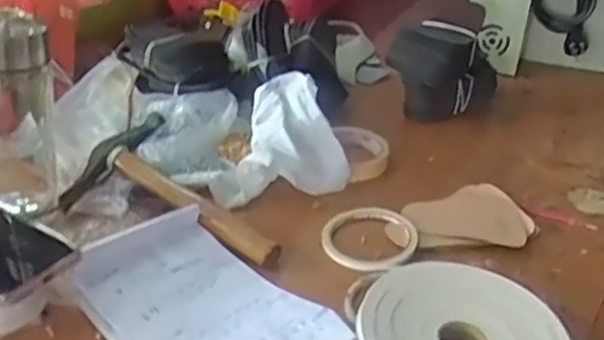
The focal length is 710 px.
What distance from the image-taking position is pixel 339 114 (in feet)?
2.953

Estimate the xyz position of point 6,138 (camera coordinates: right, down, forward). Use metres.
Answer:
(-0.265, -0.029, 0.637)

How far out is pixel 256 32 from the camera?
0.837 metres

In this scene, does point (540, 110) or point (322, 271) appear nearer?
point (322, 271)

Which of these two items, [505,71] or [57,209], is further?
[505,71]

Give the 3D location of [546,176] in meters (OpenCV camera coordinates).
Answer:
(0.277, 0.008, 0.800)

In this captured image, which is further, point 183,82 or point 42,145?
point 183,82

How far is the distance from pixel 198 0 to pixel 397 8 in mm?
419

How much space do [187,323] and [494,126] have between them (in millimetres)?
499

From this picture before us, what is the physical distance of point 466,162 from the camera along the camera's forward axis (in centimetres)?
81.5

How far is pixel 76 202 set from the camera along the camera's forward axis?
0.719 m

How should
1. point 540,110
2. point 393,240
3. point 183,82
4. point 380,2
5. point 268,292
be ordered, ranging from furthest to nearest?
point 380,2 > point 540,110 > point 183,82 > point 393,240 > point 268,292

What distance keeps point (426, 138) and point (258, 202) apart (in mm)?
236

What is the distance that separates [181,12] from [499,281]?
0.832m

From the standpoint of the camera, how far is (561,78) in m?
1.065

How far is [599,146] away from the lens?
2.863ft

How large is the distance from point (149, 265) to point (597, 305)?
0.396m

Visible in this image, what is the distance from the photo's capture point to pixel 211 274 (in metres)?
0.626

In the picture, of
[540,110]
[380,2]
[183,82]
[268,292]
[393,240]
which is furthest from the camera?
[380,2]

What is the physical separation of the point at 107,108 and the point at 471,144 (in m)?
0.430

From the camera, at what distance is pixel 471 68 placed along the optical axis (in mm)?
907

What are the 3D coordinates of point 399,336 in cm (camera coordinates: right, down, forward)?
(7.4, 12.7, 53.6)

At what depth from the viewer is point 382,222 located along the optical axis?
2.306 ft
